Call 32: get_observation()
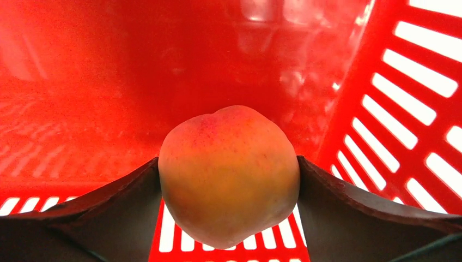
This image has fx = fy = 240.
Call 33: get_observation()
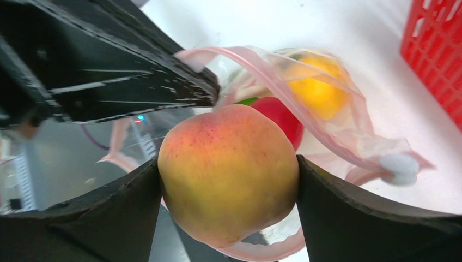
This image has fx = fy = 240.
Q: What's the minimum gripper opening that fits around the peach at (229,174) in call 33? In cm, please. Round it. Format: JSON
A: {"answer_cm": 7}
